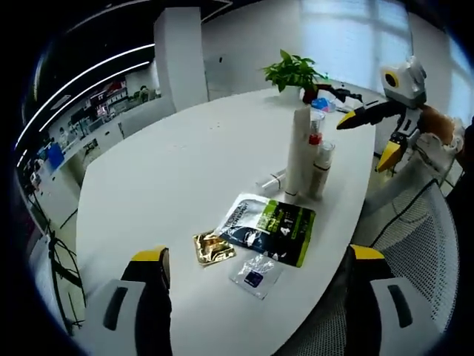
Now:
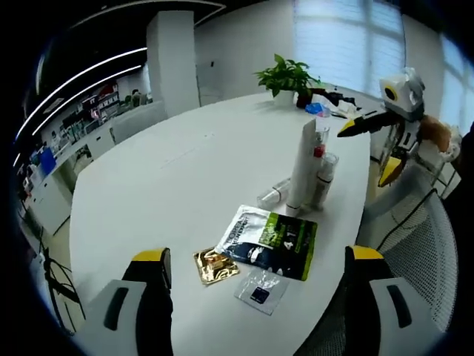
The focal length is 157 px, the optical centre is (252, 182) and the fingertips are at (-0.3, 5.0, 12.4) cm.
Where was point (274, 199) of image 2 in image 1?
[274, 187]
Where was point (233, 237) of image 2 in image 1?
[232, 221]
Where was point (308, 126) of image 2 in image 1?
[300, 112]
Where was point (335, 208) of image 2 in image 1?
[333, 197]
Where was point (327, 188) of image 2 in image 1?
[325, 176]
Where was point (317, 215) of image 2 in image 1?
[315, 204]
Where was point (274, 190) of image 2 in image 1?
[274, 179]
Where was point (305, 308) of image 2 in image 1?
[298, 296]
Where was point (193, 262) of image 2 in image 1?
[192, 244]
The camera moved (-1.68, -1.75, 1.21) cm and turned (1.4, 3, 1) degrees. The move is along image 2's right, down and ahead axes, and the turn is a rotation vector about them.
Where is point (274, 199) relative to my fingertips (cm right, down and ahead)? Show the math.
Same point in image 1: (274, 187)
Lens distortion: small
Corrected for the turn = (274, 187) rotated by (-1.4, -3, -1) degrees = (266, 190)
Disparity in y = 190 - 199 = -9 px, too small to triangulate
Depth ≈ 31.5 cm
Right of the camera ≈ 4.6 cm
Down from the camera ≈ 3.4 cm
Offset = (right, down, depth) - fingertips = (4.6, 3.4, 31.5) - (-0.3, 5.0, 12.4) = (4.9, -1.6, 19.1) cm
Is that point where the fingertips would close? no
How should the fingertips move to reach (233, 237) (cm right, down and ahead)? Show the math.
Same point in image 1: (232, 221)
Lens distortion: too large to triangulate
Depth ≈ 26.4 cm
Right of the camera ≈ -3.3 cm
Down from the camera ≈ 9.8 cm
Offset = (right, down, depth) - fingertips = (-3.3, 9.8, 26.4) - (-0.3, 5.0, 12.4) = (-3.0, 4.8, 14.0) cm
Is that point where the fingertips would close? no
